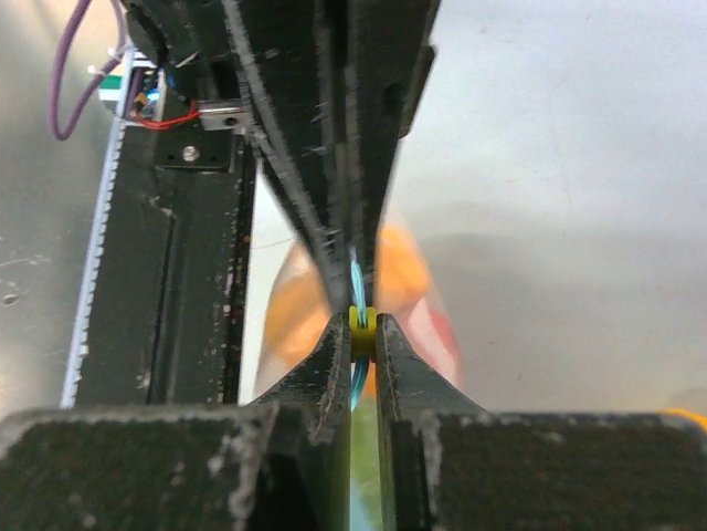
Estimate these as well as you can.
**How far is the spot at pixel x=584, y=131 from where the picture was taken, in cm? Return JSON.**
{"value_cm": 49.3}

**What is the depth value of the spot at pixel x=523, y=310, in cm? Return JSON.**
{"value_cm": 43.1}

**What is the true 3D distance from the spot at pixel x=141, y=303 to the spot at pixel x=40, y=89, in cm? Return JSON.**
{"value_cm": 25.5}

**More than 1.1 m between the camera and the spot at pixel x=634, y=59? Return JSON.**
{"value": false}

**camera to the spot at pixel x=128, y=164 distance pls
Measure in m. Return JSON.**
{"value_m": 0.456}

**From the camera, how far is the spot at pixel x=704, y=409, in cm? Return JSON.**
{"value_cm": 41.1}

